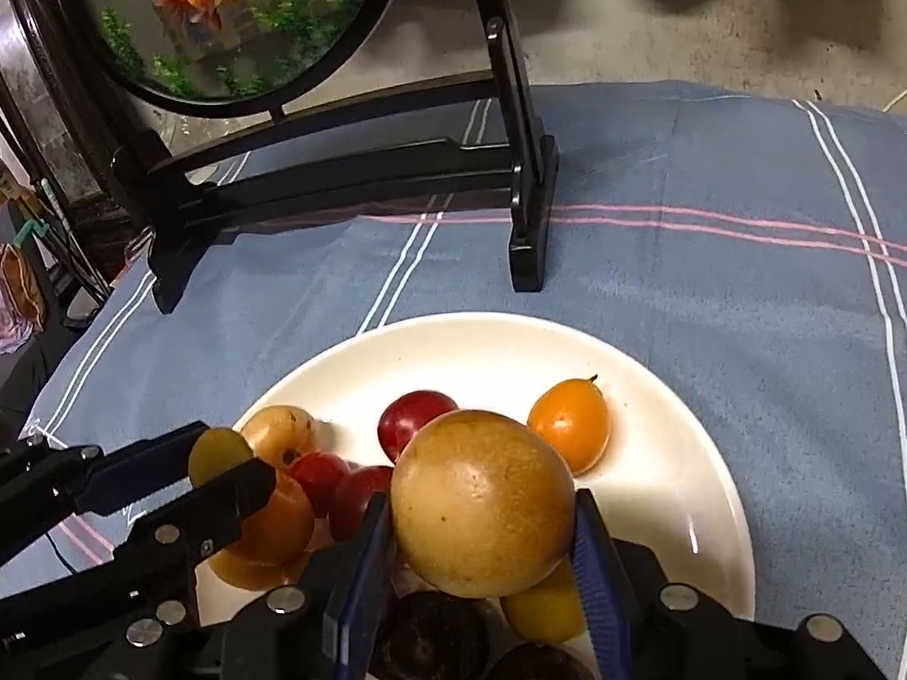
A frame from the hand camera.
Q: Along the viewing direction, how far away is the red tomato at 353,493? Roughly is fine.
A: Approximately 19 centimeters.
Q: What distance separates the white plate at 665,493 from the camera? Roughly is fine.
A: Approximately 19 centimeters.
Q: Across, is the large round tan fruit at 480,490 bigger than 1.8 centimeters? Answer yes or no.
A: Yes.
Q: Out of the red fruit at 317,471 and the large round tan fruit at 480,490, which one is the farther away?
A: The red fruit.
